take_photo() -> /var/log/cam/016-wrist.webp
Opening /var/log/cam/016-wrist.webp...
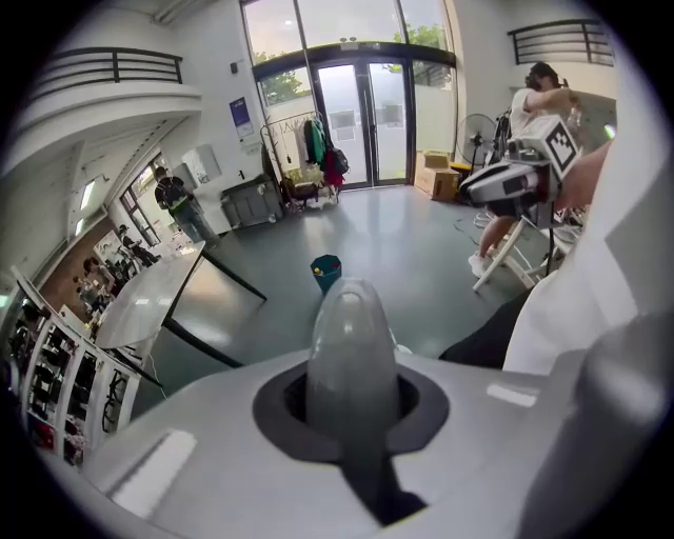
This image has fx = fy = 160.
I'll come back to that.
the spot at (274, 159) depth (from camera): 2.3 metres
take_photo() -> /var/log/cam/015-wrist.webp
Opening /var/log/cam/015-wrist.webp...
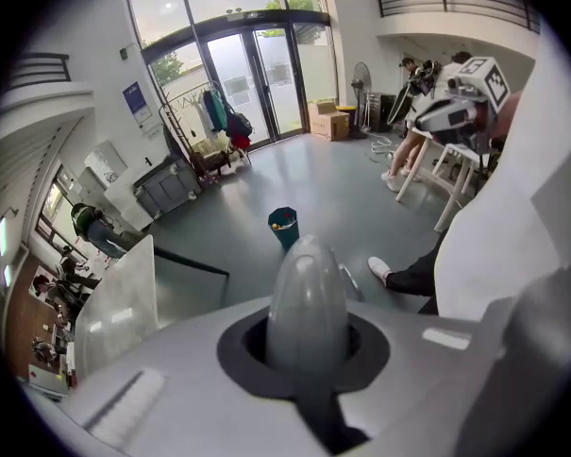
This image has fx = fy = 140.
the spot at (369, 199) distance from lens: 1.3 metres
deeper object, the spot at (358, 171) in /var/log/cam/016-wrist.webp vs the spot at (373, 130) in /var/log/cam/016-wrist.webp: the spot at (358, 171) in /var/log/cam/016-wrist.webp
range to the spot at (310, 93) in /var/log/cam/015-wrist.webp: 2.2 metres
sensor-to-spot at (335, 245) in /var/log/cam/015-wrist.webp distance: 1.1 metres
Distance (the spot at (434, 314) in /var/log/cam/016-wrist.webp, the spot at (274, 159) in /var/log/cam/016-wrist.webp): 3.1 metres
